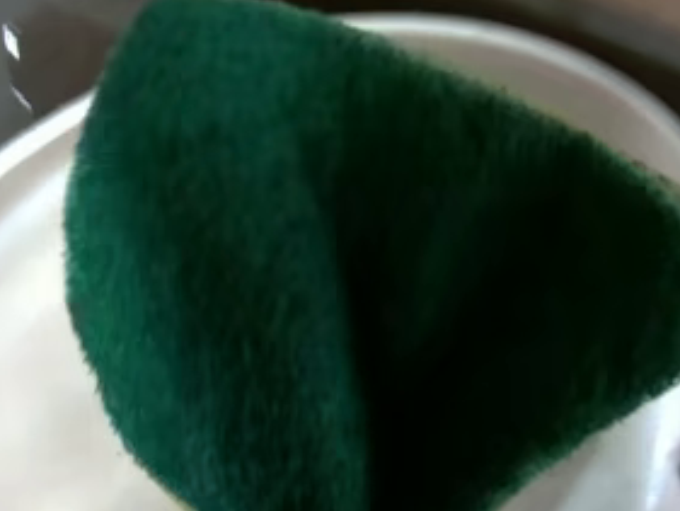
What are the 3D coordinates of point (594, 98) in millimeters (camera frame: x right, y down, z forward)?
(46, -28, 145)

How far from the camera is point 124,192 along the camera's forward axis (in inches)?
3.12

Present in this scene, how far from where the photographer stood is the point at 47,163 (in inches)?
4.59

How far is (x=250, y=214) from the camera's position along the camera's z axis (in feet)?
0.251

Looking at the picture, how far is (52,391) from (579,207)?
9.1cm

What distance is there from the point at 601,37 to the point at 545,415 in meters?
0.095

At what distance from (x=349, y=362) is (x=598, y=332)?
0.024 metres

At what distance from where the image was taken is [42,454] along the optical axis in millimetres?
130

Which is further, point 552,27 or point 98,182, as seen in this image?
point 552,27

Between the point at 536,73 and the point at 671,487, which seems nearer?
the point at 536,73

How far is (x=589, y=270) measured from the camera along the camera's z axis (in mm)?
75

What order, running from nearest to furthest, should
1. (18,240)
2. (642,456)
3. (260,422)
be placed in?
(260,422) → (18,240) → (642,456)

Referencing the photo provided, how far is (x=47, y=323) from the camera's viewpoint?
0.406 ft

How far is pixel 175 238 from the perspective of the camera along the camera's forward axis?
0.077 metres

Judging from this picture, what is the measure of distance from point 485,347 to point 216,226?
0.094 feet

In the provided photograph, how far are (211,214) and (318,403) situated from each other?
0.021 m

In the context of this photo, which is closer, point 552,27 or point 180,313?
point 180,313

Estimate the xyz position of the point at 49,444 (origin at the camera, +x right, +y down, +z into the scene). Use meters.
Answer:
(-0.049, 0.032, 0.129)

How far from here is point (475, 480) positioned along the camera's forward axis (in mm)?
76

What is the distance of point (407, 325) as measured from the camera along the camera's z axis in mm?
78

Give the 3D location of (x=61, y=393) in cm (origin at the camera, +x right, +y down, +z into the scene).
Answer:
(-4.6, 2.3, 12.8)

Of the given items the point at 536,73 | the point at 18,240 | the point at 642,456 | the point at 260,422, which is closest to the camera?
the point at 260,422
